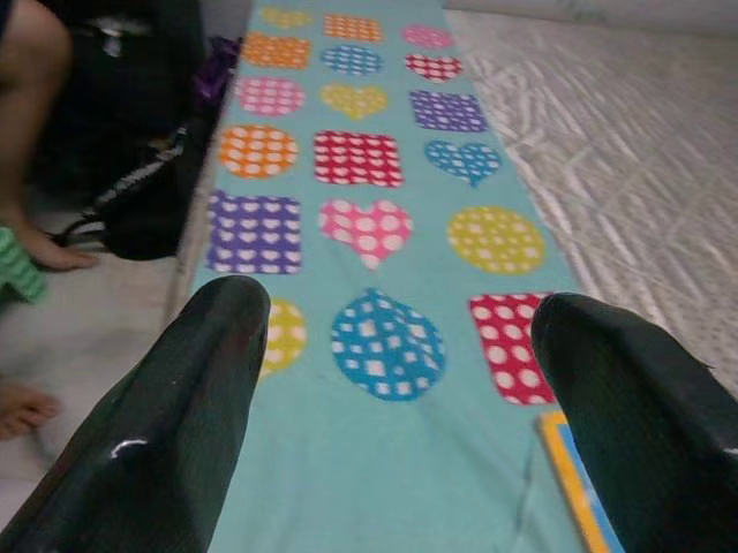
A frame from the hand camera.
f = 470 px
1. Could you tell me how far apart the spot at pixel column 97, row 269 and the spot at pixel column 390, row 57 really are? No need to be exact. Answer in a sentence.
The distance is about 787mm.
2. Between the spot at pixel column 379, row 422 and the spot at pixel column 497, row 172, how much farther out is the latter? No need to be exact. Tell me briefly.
by 321mm
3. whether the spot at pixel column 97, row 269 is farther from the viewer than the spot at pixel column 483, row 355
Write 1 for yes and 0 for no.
1
